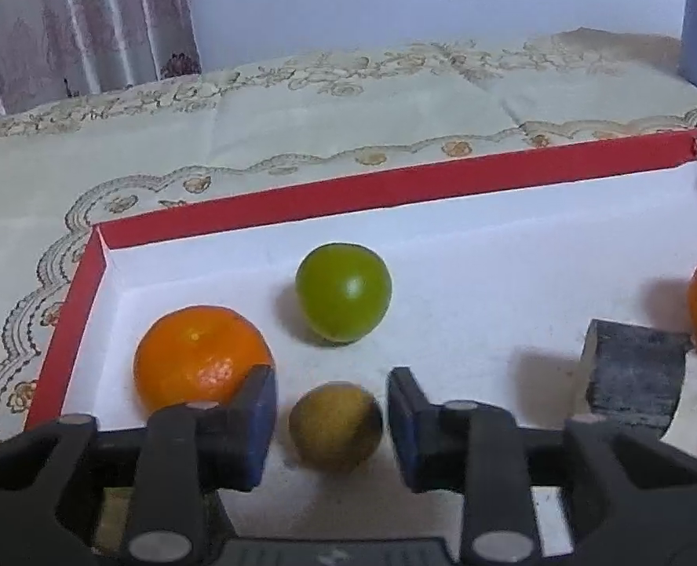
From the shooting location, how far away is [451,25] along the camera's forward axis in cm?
98.9

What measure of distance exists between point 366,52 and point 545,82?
0.589 ft

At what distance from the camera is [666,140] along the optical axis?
25.8 centimetres

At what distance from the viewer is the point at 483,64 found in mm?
480

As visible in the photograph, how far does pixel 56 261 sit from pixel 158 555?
0.254m

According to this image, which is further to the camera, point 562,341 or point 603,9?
point 603,9

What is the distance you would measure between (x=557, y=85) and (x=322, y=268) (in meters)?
0.327

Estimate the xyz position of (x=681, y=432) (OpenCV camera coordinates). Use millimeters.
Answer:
(107, 50, 163)

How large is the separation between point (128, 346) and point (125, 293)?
3.3cm

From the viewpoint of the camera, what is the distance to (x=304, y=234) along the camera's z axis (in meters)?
0.248

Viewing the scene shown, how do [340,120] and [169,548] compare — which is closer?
[169,548]

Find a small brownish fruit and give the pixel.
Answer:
(336, 426)

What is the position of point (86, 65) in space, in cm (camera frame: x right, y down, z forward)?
(-49.4, -40.3, 97.0)

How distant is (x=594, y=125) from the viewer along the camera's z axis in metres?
0.355

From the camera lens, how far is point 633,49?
0.501 m

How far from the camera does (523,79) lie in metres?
0.440

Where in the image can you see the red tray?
(388, 188)

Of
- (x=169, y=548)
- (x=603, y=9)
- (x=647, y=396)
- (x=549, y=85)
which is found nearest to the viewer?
(x=169, y=548)

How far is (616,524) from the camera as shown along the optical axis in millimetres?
62
